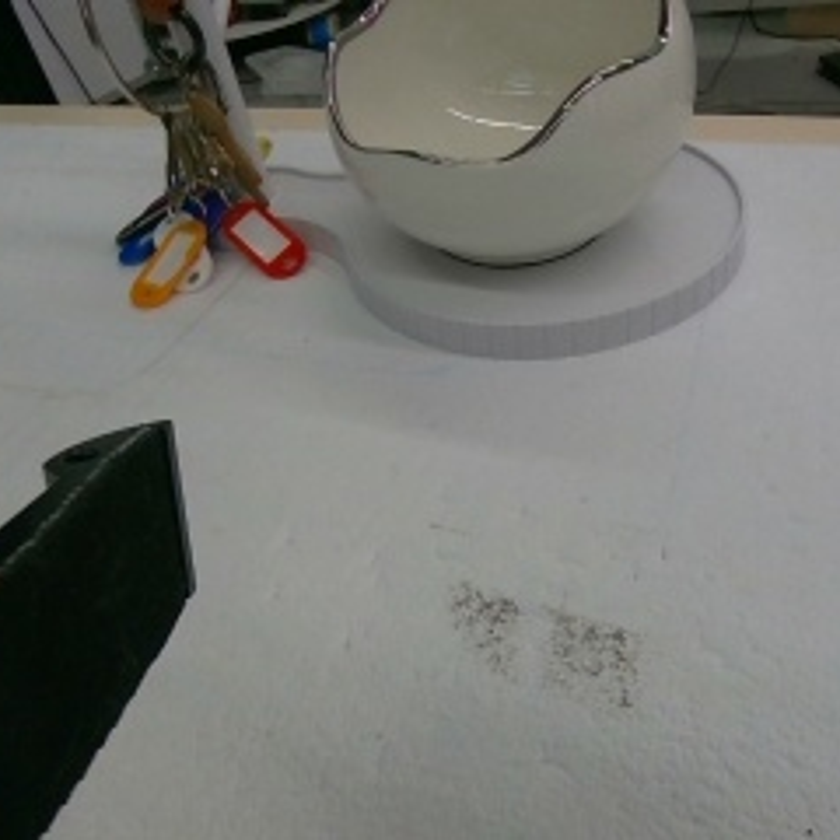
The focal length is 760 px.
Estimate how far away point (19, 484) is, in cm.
25.8
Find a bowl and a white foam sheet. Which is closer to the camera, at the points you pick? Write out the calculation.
Bowl: pixel (509, 103), depth ≈ 32.4 cm
White foam sheet: pixel (554, 624), depth ≈ 19.5 cm
Depths: 19.5 < 32.4
Closer to the camera: white foam sheet
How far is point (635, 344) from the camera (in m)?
0.273
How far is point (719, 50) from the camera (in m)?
2.173
